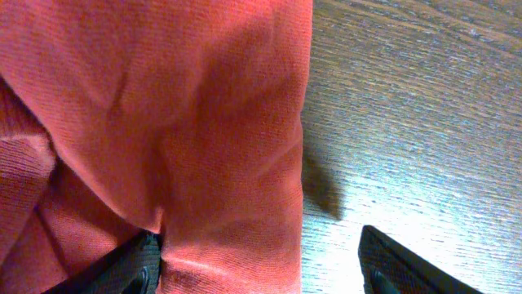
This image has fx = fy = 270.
**Question:** Is the gripper pointing at the orange-red cloth at pixel (163,122) tightly enough, meaning within 30 mm?
**Answer:** nope

